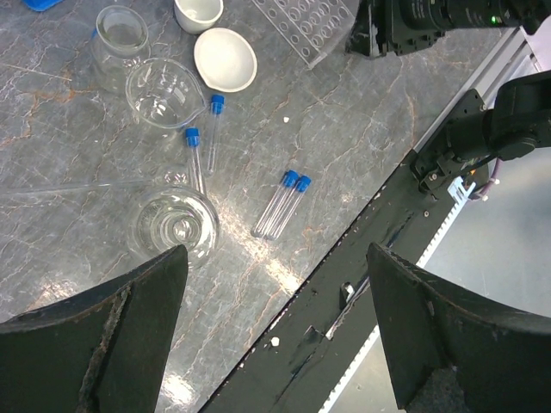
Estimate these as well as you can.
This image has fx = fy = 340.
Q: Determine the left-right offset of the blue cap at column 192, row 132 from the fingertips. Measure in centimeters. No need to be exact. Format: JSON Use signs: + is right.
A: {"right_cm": -9}
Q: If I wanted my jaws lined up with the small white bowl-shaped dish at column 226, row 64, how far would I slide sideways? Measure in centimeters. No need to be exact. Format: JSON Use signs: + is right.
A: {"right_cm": -5}
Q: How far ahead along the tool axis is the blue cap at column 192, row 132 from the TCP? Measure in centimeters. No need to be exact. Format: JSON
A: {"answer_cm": 19}
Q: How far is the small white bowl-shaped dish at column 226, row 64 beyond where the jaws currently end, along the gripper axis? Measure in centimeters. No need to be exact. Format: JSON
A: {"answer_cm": 26}
